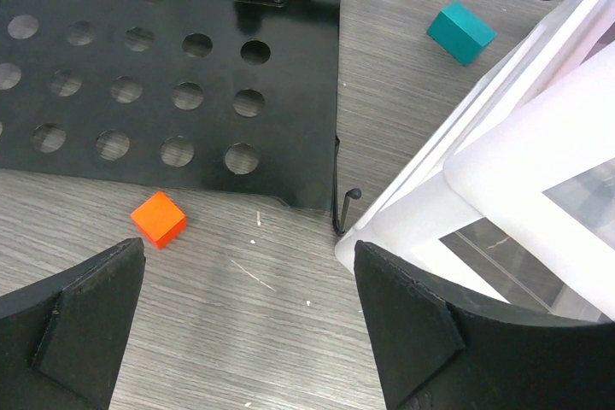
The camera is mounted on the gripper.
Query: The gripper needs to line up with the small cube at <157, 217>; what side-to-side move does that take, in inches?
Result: Estimate: 2.3 inches to the left.
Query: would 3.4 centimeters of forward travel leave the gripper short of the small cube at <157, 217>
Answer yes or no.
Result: Yes.
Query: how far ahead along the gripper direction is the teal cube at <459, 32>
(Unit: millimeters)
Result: 243 millimeters in the pointing direction.
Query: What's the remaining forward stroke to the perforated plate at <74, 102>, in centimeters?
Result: The perforated plate at <74, 102> is 15.0 centimeters ahead.
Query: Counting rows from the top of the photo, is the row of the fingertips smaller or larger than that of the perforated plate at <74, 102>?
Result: The row number is larger for the fingertips.
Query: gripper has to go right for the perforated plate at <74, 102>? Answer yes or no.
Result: No.
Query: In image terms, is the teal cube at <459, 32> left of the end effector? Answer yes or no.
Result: No.
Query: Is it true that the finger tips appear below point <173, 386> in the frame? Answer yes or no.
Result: No.
